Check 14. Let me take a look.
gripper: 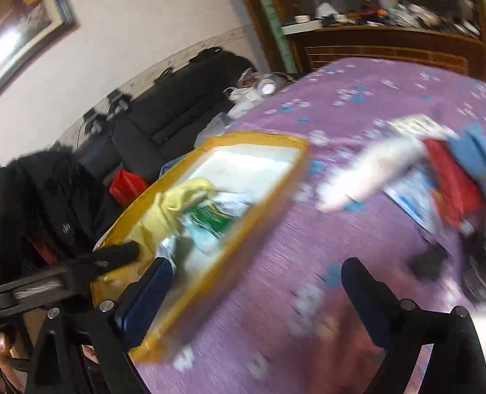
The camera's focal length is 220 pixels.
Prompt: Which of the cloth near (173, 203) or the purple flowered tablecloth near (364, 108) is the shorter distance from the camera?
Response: cloth

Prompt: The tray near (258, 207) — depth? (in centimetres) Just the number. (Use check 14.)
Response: 19.5

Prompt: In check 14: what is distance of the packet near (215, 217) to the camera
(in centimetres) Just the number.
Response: 21.8

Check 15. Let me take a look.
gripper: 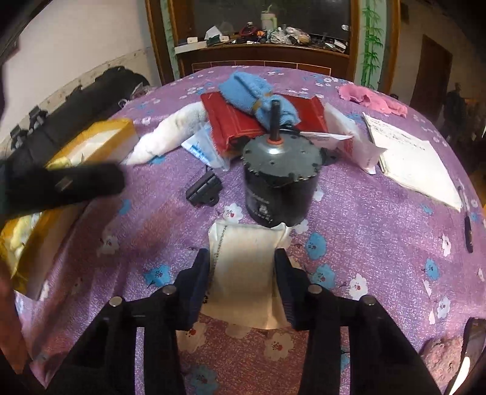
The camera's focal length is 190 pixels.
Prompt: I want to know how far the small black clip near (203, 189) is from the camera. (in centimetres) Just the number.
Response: 15.6

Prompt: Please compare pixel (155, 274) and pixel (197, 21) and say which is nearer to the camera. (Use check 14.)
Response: pixel (155, 274)

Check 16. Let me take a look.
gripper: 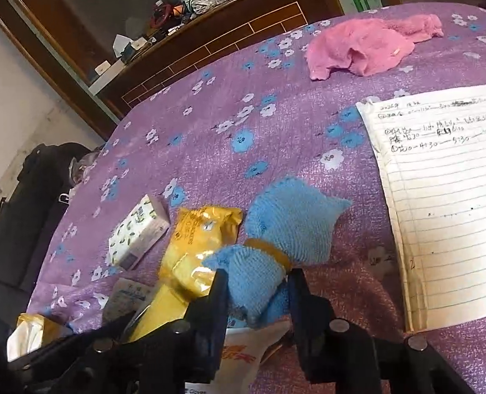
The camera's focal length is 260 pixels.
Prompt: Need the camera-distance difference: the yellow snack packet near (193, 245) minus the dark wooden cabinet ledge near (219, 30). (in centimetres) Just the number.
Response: -68.7

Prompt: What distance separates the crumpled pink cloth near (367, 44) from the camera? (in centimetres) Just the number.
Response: 24.3

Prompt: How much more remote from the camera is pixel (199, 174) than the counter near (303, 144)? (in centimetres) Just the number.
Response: 4.8

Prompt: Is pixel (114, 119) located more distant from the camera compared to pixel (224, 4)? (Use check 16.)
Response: Yes

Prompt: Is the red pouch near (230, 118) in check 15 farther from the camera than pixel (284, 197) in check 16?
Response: Yes

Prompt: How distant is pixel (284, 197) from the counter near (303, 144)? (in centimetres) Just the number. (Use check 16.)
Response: 12.2

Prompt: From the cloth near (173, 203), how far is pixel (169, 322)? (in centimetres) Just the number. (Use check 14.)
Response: 14.4

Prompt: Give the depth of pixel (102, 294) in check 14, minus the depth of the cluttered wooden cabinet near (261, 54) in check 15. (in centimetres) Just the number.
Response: -65.3

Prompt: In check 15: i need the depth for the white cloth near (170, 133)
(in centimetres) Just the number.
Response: 20.9

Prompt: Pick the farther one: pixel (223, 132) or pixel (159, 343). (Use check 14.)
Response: pixel (223, 132)

